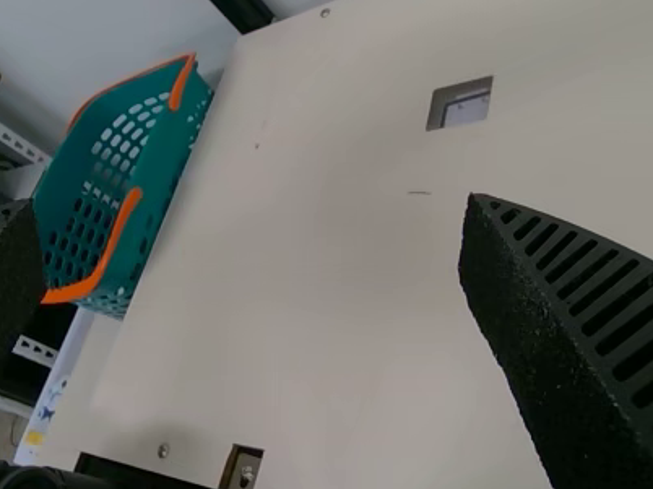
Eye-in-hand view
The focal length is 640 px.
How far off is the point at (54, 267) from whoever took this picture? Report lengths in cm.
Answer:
92.6cm
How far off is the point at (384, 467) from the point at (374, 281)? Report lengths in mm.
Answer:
158mm
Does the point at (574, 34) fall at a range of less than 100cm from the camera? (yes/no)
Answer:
Yes
